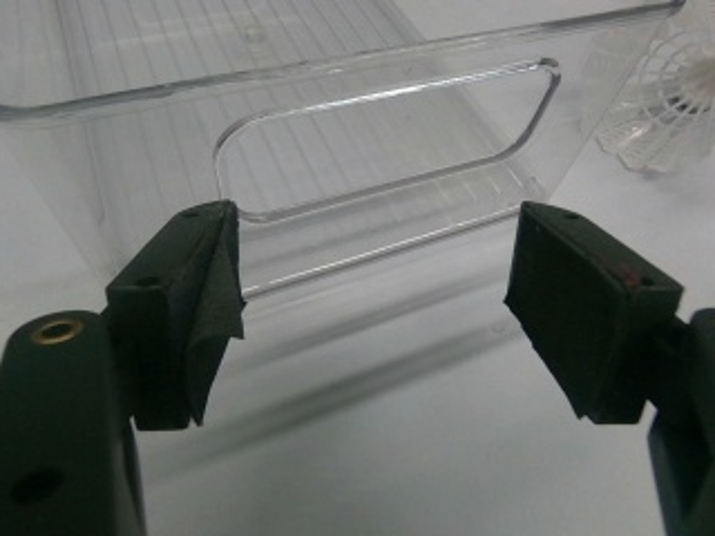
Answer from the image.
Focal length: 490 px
From the lens, the point at x=615, y=170 is about 20.3 cm away.
From the lens, the point at x=320, y=327 is about 15.0 cm away.
From the lens, the point at x=570, y=291 is about 8.7 cm away.
From the lens, the point at x=445, y=438 is about 13.6 cm away.
From the lens, the point at x=338, y=182 is about 18.1 cm away.
From the lens, the point at x=215, y=237 is about 9.0 cm away.
